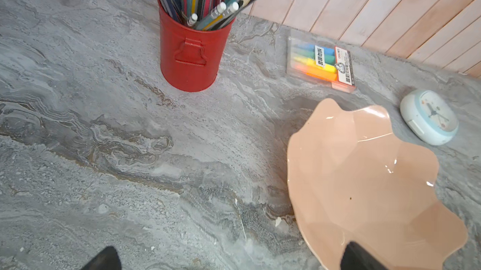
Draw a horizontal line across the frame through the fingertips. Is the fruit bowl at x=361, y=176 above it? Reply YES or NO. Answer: YES
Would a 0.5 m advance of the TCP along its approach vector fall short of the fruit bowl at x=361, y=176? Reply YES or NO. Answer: NO
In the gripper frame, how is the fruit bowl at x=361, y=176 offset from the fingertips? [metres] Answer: 0.211 m right; 0.139 m down; 0.224 m forward
